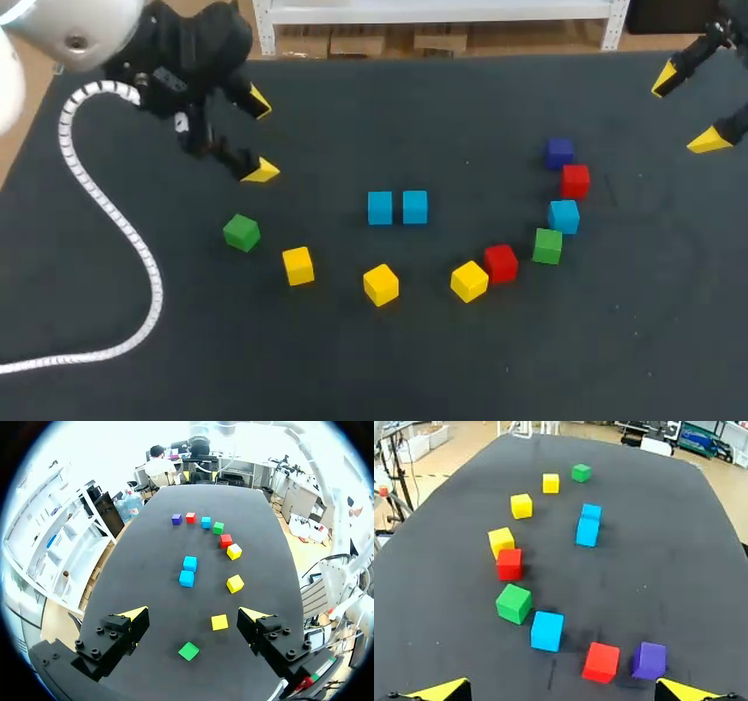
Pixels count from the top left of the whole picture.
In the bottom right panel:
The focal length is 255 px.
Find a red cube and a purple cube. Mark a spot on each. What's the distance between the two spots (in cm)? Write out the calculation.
Red cube: at (601, 663), depth: about 23.7 cm
Purple cube: at (649, 660), depth: about 24.3 cm
Difference across the image: about 5.0 cm
Depth difference = 24.3 - 23.7 = 0.6 cm
Straight-line distance = sqrt(difference across the image^2 + depth difference^2) = sqrt(5.0^2 + 0.6^2) = 5.0 cm
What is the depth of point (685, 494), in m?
0.530
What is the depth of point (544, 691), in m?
0.243
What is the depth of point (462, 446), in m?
2.375
